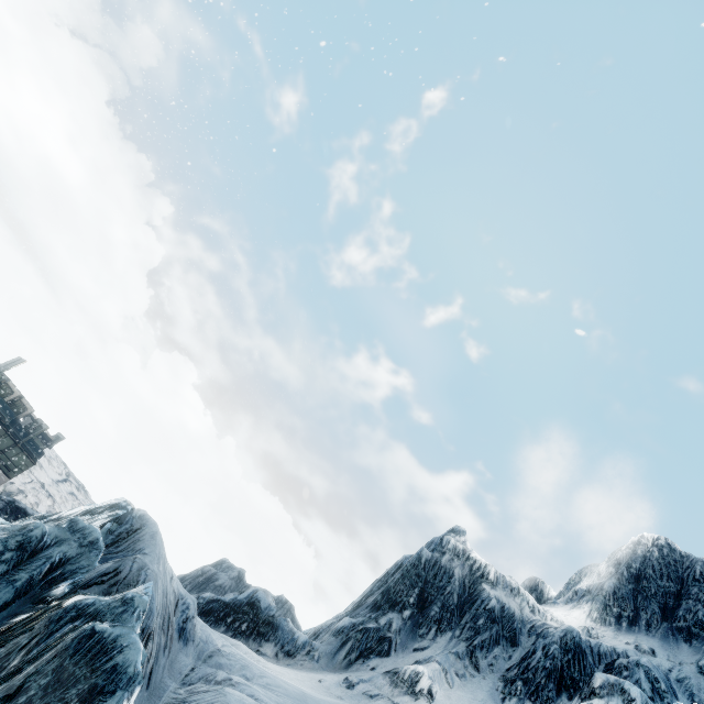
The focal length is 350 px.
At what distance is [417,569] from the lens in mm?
21016

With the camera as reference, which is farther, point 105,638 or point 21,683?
point 105,638

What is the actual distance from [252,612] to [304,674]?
3.63 metres

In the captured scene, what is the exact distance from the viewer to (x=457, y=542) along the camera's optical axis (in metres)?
24.2

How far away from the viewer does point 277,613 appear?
3588cm

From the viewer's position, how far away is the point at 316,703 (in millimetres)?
10516

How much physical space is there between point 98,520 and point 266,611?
12.6m

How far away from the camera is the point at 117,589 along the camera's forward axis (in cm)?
571

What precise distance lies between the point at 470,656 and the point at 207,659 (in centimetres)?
1320

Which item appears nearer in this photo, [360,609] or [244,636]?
[244,636]

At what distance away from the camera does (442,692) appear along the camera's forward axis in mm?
13617

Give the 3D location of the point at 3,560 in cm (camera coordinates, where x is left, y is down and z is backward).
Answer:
(514, 308, -520)

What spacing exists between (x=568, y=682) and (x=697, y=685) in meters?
6.44

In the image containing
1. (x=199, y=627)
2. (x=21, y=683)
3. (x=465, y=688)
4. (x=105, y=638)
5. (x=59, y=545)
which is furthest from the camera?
(x=465, y=688)

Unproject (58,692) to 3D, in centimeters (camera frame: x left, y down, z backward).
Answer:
(324, 376, -389)

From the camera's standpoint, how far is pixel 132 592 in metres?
5.29

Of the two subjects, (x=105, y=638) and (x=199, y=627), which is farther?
(x=199, y=627)

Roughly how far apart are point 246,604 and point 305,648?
10.7 feet

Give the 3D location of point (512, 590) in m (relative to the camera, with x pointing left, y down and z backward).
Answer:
(-9.99, 14.86, -21.97)

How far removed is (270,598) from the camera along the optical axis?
55.9 ft

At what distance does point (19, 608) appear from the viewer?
509cm

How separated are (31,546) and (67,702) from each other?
8.91 ft

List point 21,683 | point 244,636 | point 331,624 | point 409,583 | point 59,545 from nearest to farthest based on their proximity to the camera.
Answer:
point 21,683
point 59,545
point 244,636
point 331,624
point 409,583
